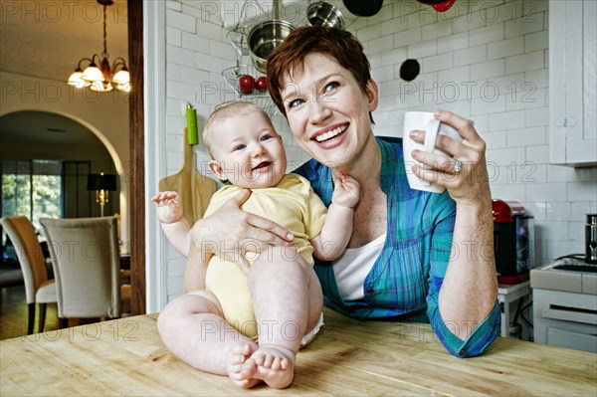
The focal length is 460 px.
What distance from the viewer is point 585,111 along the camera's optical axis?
211cm

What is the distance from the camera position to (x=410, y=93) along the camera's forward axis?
2.98 m

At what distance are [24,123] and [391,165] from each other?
32.5 ft

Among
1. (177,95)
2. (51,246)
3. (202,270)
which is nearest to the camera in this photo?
(202,270)

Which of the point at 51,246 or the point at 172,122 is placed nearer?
the point at 172,122

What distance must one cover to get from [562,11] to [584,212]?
3.22 ft

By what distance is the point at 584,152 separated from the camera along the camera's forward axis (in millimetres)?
2109

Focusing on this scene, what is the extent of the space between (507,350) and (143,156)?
1.96 meters

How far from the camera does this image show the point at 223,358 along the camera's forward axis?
68 centimetres

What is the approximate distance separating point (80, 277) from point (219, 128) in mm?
2934

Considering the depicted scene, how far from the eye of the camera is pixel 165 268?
2.32 metres

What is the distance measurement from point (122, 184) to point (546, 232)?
572 centimetres

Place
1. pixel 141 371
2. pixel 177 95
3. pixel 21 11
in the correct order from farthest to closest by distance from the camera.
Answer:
pixel 21 11 → pixel 177 95 → pixel 141 371

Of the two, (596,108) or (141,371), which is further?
(596,108)

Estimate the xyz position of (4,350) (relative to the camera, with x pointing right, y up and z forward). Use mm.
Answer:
(-512, -265, 810)

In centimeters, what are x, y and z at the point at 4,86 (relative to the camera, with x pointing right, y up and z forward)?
(-373, 143, 590)

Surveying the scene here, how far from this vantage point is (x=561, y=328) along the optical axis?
2.01 meters

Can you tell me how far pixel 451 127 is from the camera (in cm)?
69

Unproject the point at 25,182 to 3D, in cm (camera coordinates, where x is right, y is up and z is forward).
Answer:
(-616, 36, 1049)

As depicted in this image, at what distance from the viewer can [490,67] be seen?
2627 mm

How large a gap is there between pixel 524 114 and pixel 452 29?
68 centimetres

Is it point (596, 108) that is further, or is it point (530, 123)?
point (530, 123)

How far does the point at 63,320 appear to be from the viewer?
3666mm
